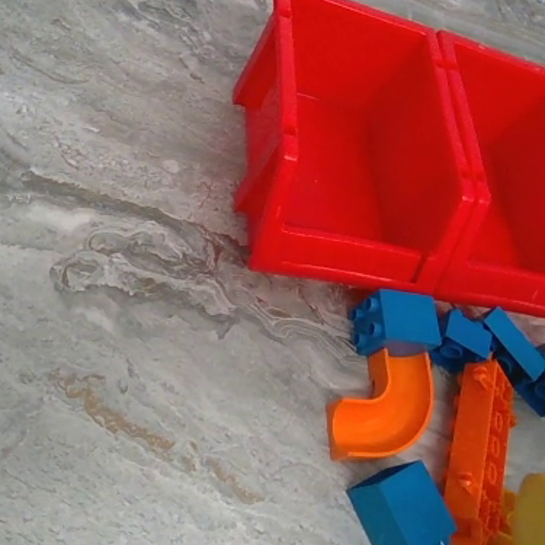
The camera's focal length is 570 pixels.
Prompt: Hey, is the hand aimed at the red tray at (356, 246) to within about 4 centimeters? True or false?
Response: False

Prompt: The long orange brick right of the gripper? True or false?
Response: True

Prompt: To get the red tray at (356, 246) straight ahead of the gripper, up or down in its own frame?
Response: Down

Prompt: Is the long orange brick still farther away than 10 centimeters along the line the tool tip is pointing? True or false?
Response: True

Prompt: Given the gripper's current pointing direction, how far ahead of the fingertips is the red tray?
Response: 23.4 centimeters

